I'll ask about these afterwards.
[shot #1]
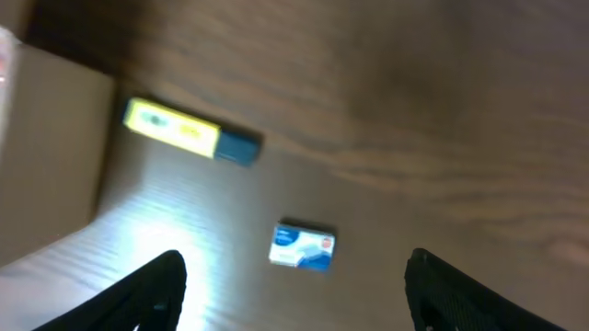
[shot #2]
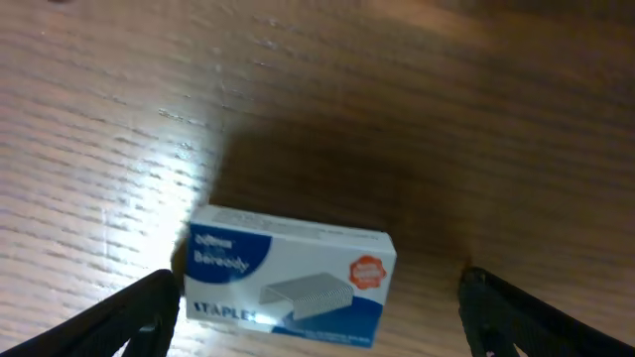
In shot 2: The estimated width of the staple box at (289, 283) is 3 cm.
